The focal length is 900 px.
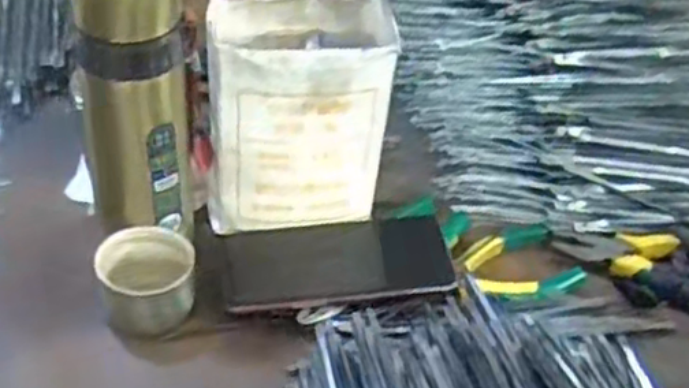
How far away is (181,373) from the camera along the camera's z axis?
55.2 centimetres

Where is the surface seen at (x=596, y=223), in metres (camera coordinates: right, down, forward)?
(0.180, 0.021, 0.659)

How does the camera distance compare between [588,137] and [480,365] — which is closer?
[480,365]

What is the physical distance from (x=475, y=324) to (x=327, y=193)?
134 mm

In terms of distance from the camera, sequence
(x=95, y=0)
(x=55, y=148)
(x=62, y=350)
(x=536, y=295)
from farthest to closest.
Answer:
(x=55, y=148) → (x=536, y=295) → (x=62, y=350) → (x=95, y=0)

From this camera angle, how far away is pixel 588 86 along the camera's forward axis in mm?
675

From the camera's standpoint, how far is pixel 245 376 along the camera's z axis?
55.8 cm

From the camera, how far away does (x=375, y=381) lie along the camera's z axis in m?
0.496

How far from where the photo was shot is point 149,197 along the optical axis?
567 millimetres

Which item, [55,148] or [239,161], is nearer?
[239,161]

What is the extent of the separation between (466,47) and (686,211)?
0.654 feet

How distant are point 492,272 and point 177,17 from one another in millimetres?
292

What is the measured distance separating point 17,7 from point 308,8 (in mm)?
306

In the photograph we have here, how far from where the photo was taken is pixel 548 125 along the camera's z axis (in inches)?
26.42

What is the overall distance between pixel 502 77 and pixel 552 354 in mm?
231

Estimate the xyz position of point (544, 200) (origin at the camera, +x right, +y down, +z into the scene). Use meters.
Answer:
(0.145, 0.005, 0.665)

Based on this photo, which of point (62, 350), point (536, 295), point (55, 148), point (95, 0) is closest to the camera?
point (95, 0)

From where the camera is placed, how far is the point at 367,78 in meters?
0.568

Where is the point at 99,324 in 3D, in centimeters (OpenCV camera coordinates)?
(-15.9, 8.5, 56.9)

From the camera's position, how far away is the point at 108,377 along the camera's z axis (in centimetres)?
53.8

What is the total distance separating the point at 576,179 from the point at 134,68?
0.332 meters

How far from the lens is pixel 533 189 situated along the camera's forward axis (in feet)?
2.186

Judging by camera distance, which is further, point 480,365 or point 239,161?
point 239,161
